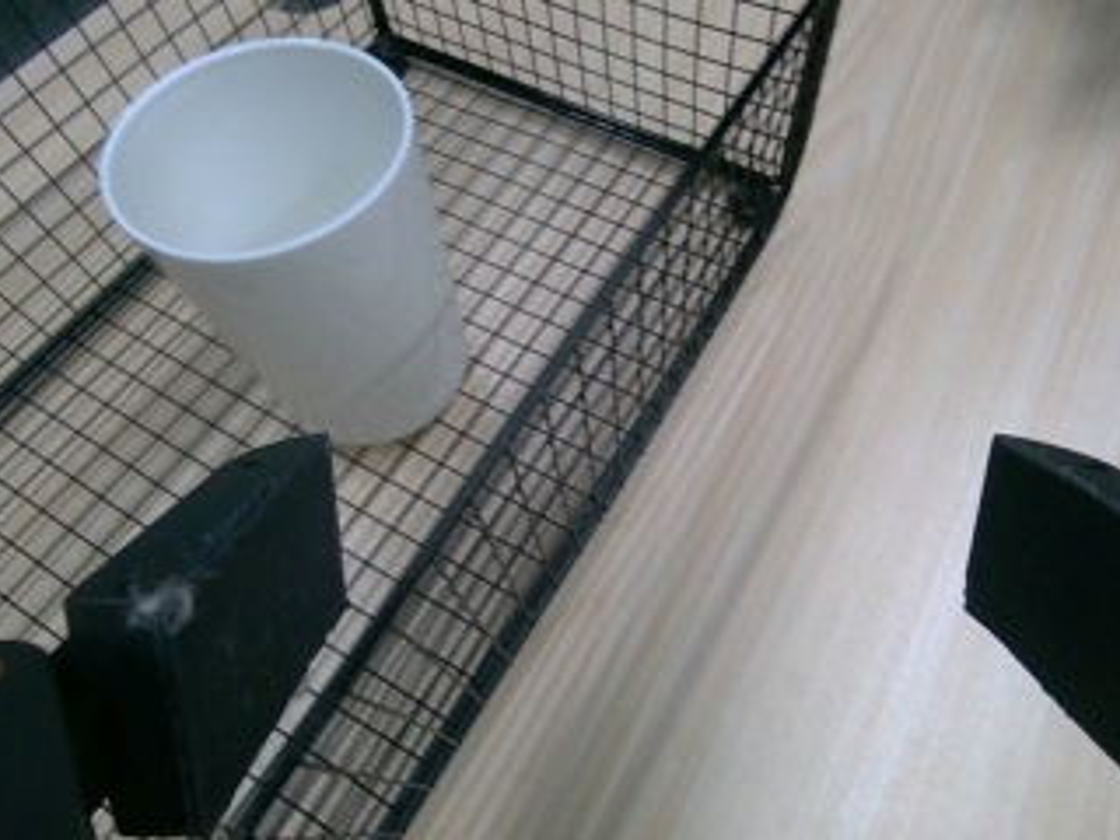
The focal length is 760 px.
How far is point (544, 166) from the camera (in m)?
0.317
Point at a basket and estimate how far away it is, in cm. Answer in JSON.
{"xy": [54, 400], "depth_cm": 26.9}
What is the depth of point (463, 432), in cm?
25.9
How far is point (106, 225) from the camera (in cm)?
30.3
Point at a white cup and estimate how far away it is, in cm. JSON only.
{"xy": [260, 173], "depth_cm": 21.8}
